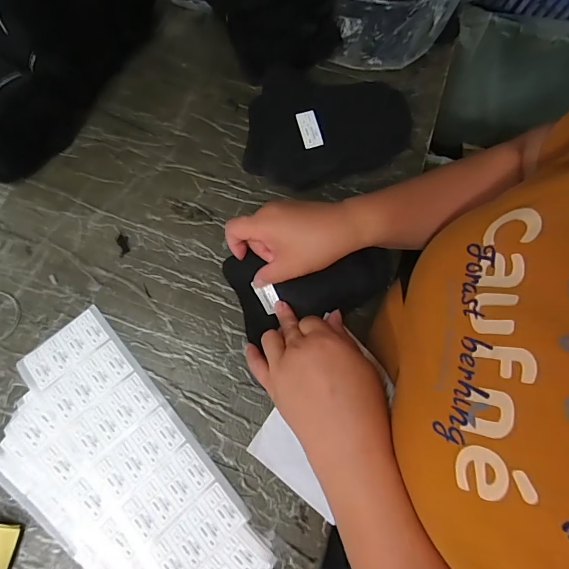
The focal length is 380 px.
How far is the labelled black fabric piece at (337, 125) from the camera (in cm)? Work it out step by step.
Opposite edges: (248, 129), (412, 129)
Actual size: about 19.4 cm
Size in the image = 412 - 248 = 164 px
Distance from the camera = focal length * actual size / size in the image = 380 * 19.4 / 164 = 45.0 cm
